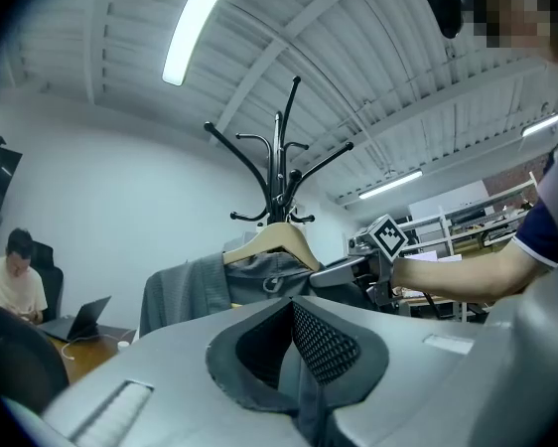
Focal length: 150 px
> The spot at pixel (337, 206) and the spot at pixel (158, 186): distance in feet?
10.7 feet
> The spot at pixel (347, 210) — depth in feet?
11.9 feet
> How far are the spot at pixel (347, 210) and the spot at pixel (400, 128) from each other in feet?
7.9 feet
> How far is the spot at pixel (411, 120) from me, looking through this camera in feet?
3.8 feet
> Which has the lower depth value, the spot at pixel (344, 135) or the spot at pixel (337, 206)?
The spot at pixel (344, 135)
